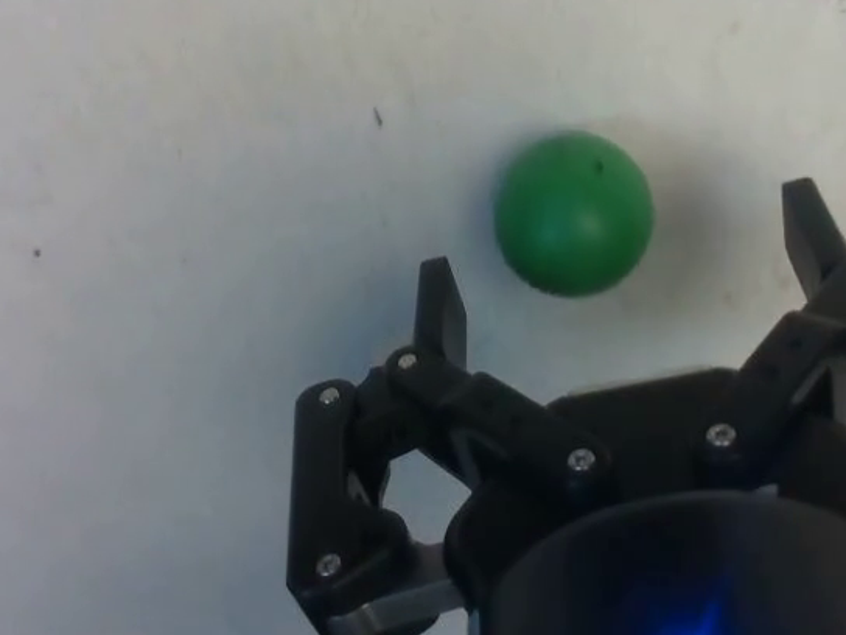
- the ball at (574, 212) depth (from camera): 23.8cm
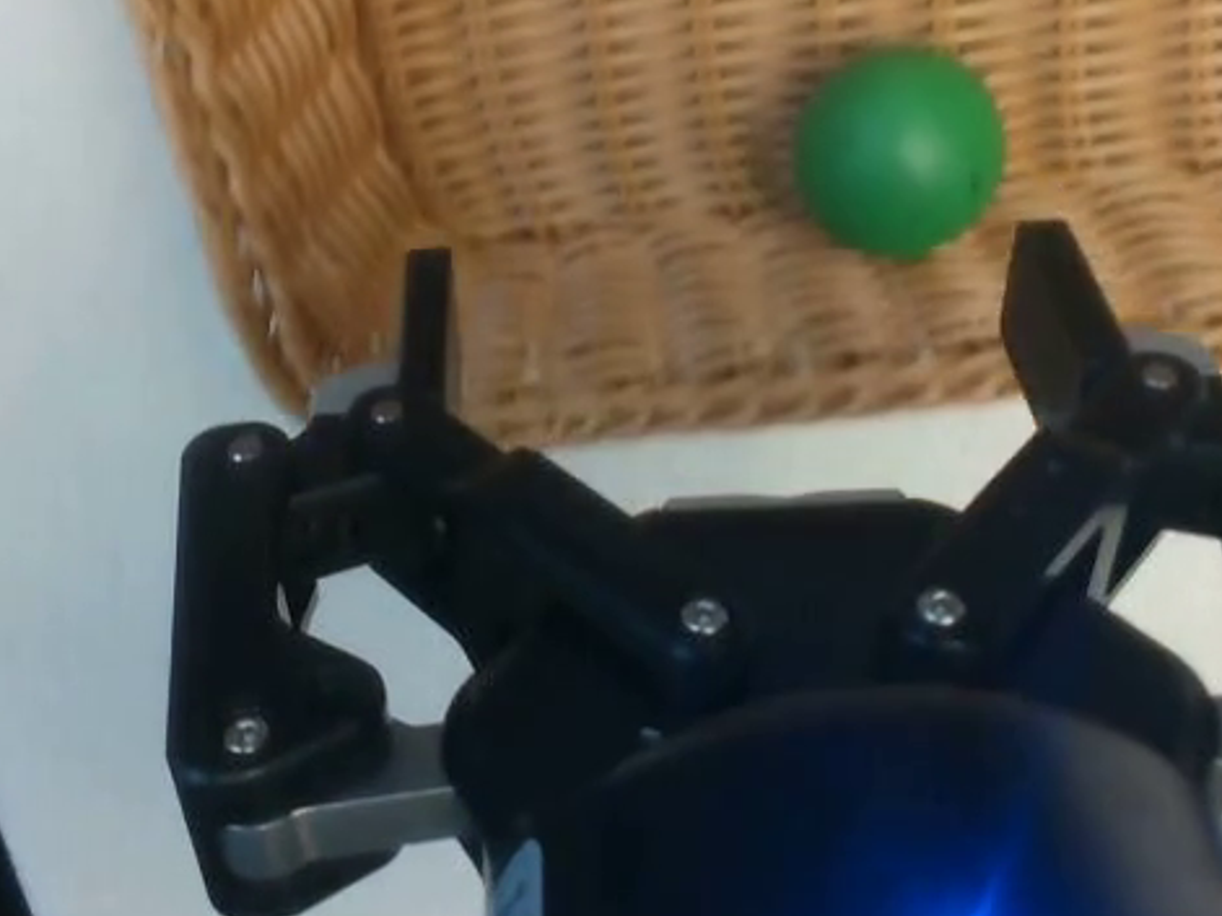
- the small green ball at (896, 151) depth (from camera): 33.4cm
